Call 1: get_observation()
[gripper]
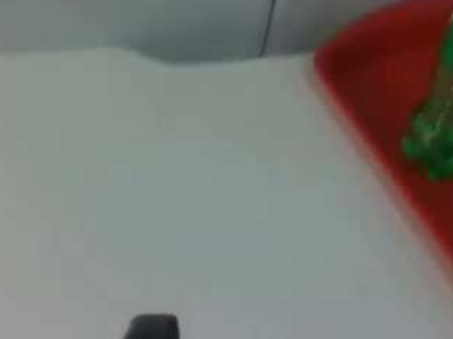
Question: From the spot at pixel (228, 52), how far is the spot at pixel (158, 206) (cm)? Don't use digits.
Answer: Nineteen centimetres

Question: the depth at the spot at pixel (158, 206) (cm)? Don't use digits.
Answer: Sixty-two centimetres

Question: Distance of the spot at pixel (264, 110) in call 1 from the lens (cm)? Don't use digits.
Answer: Seventy centimetres

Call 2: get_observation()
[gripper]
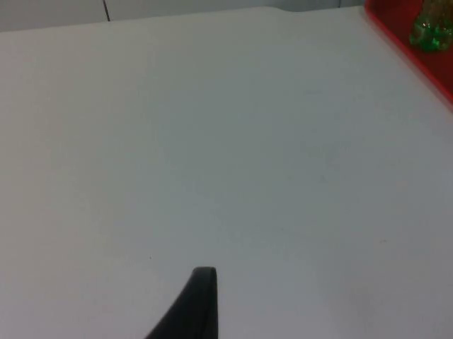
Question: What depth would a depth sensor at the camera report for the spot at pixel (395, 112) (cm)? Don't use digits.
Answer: Fifty-seven centimetres

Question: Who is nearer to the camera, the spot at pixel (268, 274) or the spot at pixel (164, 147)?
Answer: The spot at pixel (268, 274)

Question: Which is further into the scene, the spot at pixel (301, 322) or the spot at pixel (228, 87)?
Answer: The spot at pixel (228, 87)

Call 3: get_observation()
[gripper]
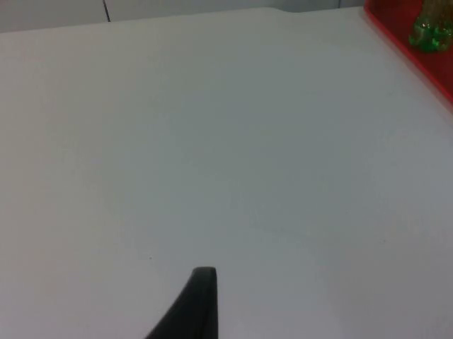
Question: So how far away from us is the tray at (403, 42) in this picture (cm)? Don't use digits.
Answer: Sixty-six centimetres

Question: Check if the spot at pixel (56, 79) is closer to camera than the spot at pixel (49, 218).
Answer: No

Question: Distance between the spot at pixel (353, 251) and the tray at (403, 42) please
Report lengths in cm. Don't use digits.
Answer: Thirty-eight centimetres

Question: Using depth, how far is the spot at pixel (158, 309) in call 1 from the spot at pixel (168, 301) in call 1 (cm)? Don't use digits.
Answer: One centimetre

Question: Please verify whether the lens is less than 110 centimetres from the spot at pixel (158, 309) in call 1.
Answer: Yes

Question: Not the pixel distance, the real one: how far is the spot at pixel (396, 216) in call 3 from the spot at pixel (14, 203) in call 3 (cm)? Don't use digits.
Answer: Forty-two centimetres

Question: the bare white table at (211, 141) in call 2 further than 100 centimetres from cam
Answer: No

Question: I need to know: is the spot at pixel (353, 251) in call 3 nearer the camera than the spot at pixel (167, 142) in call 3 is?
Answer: Yes

